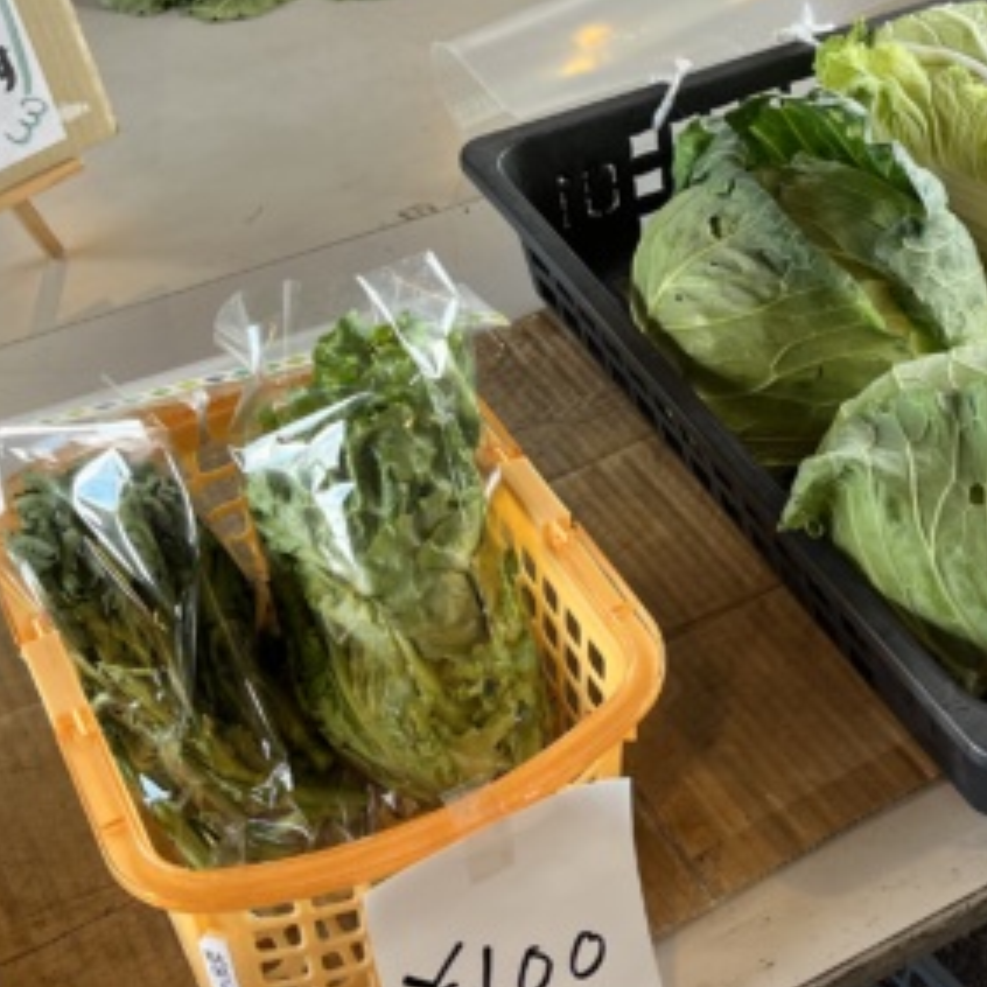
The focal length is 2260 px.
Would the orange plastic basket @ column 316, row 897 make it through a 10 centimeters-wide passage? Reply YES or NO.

NO

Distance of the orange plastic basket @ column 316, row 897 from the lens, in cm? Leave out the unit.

84.6

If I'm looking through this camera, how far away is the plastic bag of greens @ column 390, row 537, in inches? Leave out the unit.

34.9

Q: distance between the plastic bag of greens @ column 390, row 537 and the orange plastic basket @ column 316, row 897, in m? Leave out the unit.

0.140

